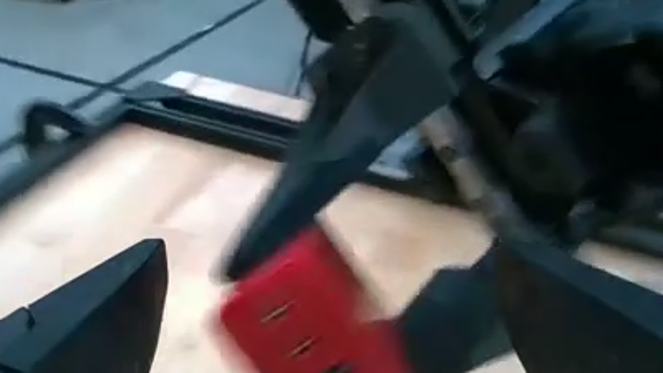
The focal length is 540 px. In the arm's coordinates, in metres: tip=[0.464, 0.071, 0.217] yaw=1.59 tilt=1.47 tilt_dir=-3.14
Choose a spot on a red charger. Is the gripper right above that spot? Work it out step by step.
Red charger: pixel (312, 337)
Going straight down, the gripper lands at: (317, 304)
Offset right in the picture ≈ 0.000 m
Offset up in the picture ≈ -0.002 m
Picture right, in the arm's axes = (cos(yaw), sin(yaw)) = (cos(1.59), sin(1.59)) = (-0.019, 1.000)
Picture up, in the arm's axes = (-sin(yaw), cos(yaw)) = (-1.000, -0.019)
Move = offset right × picture right + offset up × picture up = 0.000 × (-0.019, 1.000) + (-0.002) × (-1.000, -0.019) = (0.002, 0.000) m
Goal = tip + move = (0.464, 0.071) + (0.002, 0.000) = (0.466, 0.071) m
Length of the move = √(0.002² + 0.000²) = 0.002 m
Lined up (within 0.02 m)? 0.002 < 0.02, so yes
